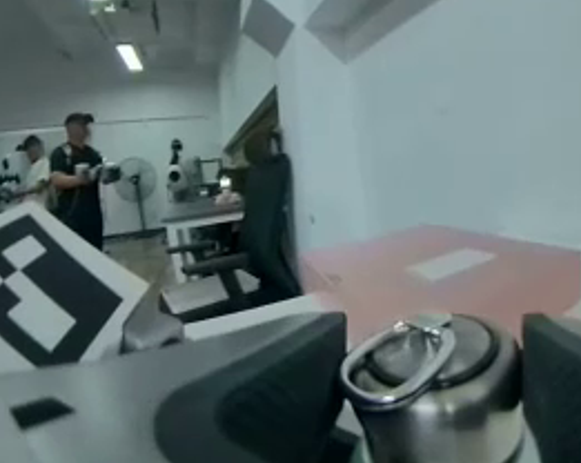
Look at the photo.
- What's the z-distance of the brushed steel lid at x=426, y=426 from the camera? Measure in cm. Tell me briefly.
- The depth of the brushed steel lid at x=426, y=426 is 8.2 centimeters.
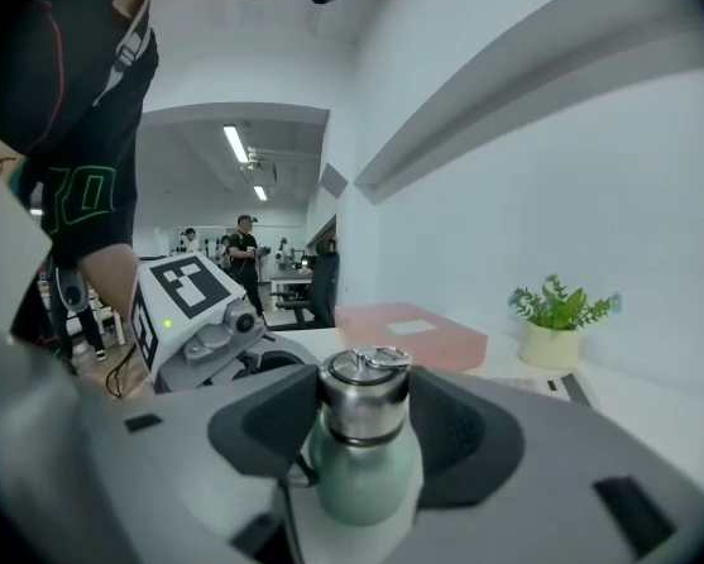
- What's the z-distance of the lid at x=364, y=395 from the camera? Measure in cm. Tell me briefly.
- The depth of the lid at x=364, y=395 is 8.7 centimeters.
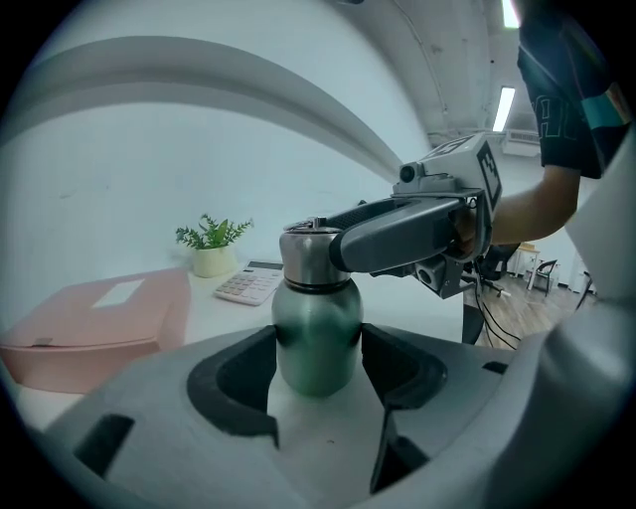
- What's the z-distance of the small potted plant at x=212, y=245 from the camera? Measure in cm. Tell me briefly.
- The depth of the small potted plant at x=212, y=245 is 38.1 centimeters.
